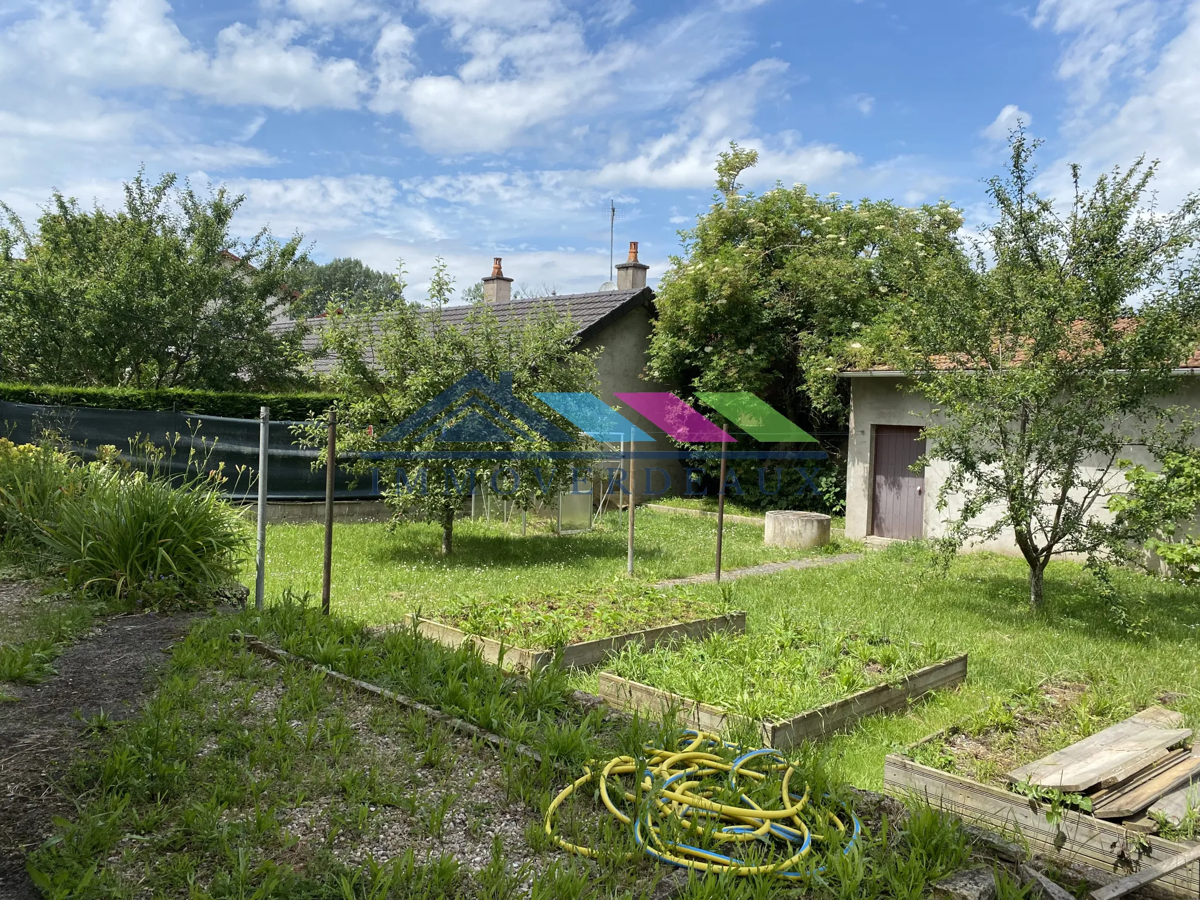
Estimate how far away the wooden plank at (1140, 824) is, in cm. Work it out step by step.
Opposite edges: (1122, 821), (1158, 828)
Real span ~ 15.3 cm
Span in pixels = sqrt((1158 - 1122)**2 + (828 - 821)**2) = 37 px
Focal length ~ 820 px
Depth = focal length * real span / span in pixels = 820 * 15.3 / 37 = 339.1 cm
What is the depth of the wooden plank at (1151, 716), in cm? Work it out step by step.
Opposite edges: (1133, 714), (1180, 725)
Real span ~ 28.7 cm
Span in pixels = sqrt((1180 - 1133)**2 + (725 - 714)**2) = 48 px
Depth = focal length * real span / span in pixels = 820 * 28.7 / 48 = 490.3 cm
